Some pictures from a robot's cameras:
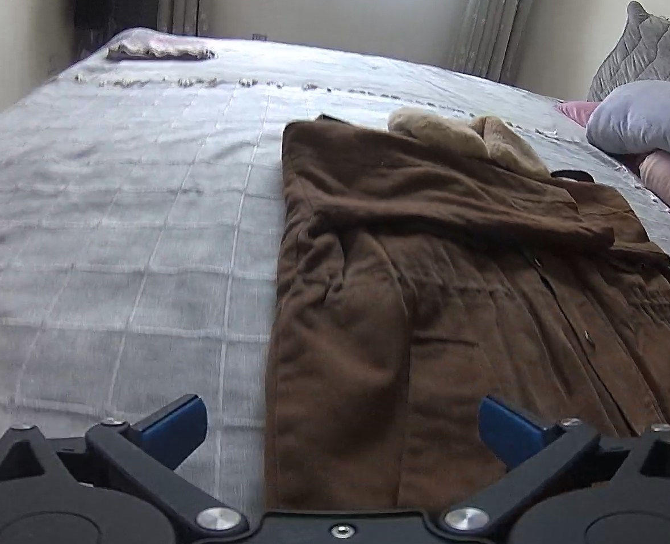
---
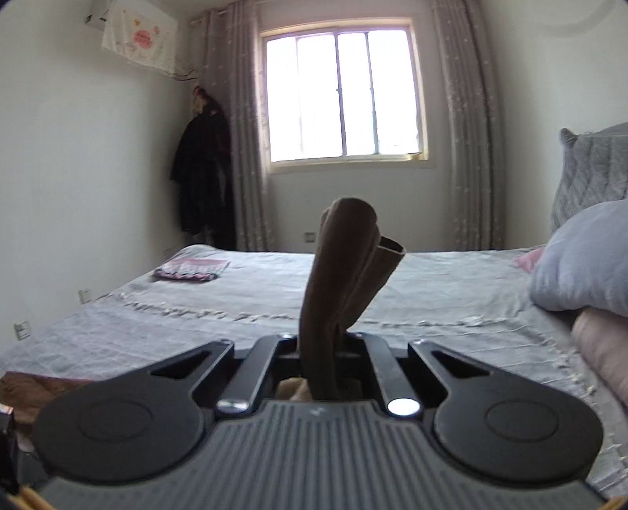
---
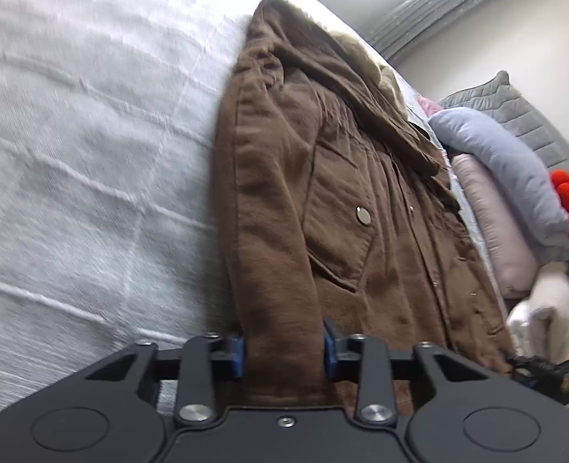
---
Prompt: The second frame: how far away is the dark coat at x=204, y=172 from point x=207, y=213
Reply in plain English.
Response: Roughly 13.0 inches in a straight line.

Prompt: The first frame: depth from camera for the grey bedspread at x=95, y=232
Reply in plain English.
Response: Around 14.0 inches.

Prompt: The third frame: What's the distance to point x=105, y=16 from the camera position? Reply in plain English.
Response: 8.0 inches from the camera.

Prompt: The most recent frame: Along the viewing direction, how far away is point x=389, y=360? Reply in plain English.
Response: The camera is 3.3 inches from point x=389, y=360.

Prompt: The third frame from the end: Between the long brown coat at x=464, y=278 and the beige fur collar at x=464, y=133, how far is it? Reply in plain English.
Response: About 11.3 inches.

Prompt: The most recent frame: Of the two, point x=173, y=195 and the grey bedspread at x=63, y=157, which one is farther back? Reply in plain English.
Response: The farther one is point x=173, y=195.

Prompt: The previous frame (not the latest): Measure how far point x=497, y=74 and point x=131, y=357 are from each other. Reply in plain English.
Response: ~111.8 inches

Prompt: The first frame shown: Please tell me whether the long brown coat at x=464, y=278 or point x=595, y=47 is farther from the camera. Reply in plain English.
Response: Probably point x=595, y=47.

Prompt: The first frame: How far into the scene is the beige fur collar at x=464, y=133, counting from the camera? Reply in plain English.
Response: The camera is 21.6 inches from the beige fur collar at x=464, y=133.

